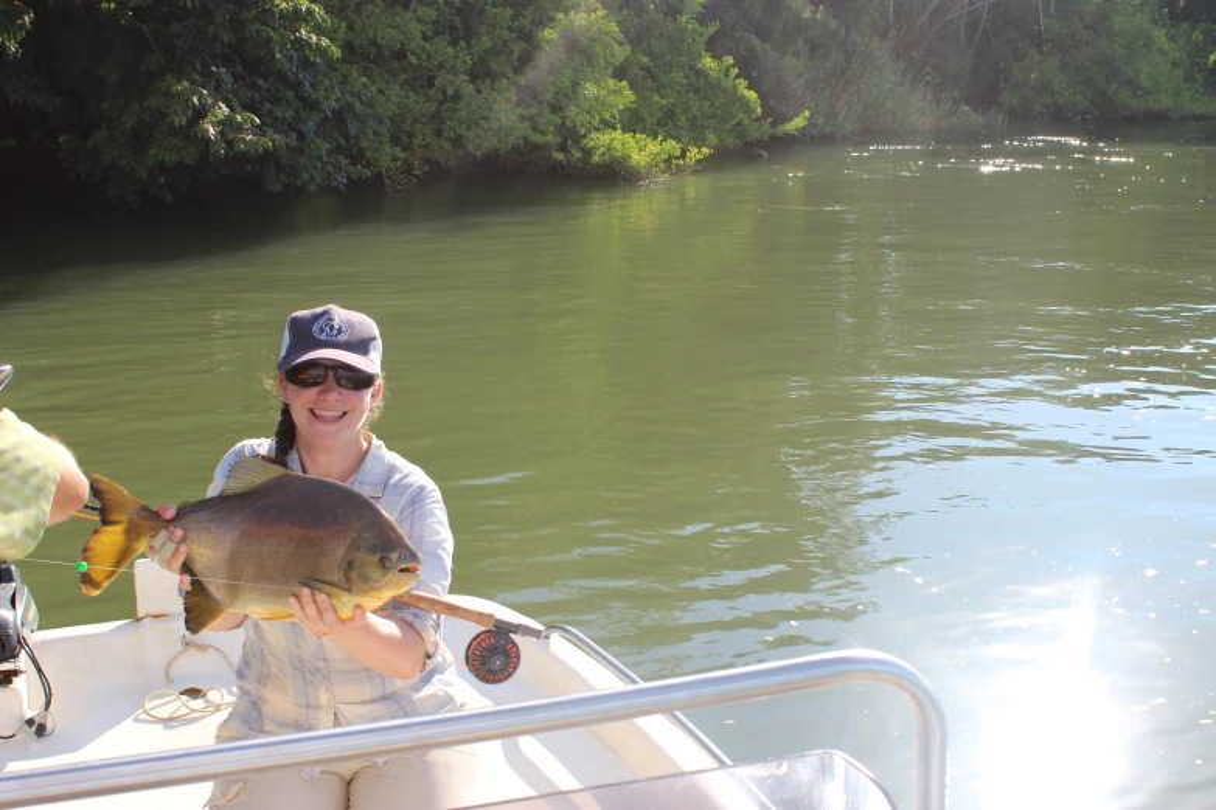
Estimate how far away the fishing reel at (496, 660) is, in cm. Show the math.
Opposite edges: (464, 656), (520, 656)
Actual size ≈ 14.2 cm
Apparent size = 520 - 464 = 56 px
Focal length ≈ 1260 px
Distance from the camera = focal length * actual size / apparent size = 1260 * 14.2 / 56 = 319.5 cm
